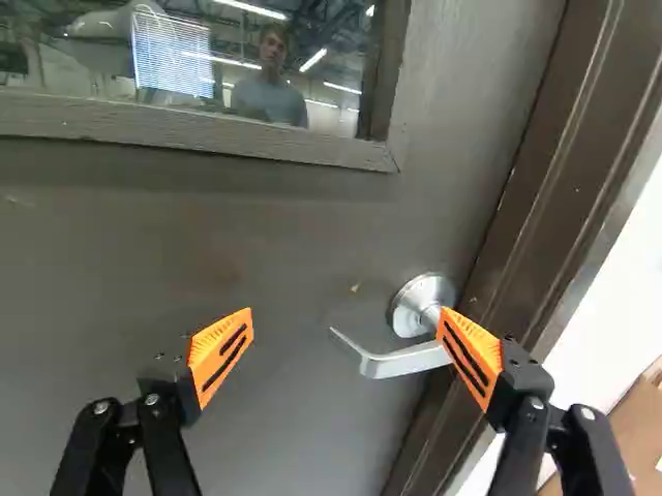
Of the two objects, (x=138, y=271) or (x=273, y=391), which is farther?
(x=273, y=391)

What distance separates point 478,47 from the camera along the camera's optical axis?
19.0 cm

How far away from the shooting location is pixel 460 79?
196mm

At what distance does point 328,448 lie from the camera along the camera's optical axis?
1.102ft

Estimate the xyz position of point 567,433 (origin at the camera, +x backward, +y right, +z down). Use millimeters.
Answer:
(-99, 94, 73)

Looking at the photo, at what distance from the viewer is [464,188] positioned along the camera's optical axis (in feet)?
0.80

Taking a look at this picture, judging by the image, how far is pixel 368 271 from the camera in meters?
0.24

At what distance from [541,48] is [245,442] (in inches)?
19.11

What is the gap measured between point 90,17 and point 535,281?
375 millimetres

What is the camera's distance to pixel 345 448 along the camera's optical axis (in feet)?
1.16

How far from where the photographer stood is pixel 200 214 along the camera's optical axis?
0.17 meters

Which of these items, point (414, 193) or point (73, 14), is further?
point (414, 193)

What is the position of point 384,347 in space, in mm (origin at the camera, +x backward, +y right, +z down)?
(-292, 51, 107)

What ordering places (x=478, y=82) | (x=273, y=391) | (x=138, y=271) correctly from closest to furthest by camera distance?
(x=138, y=271) → (x=478, y=82) → (x=273, y=391)

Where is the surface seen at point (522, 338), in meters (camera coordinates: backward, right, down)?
(-0.254, 0.189, 0.084)

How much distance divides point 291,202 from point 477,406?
33.0 cm

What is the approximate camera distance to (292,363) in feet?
0.81

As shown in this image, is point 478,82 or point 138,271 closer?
point 138,271

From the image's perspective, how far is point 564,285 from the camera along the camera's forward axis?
8.77 inches

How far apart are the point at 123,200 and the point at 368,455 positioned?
45.6cm

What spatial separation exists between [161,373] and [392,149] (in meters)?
0.20

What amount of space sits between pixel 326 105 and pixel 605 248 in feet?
0.89

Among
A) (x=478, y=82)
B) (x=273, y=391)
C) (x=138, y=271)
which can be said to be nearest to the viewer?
(x=138, y=271)
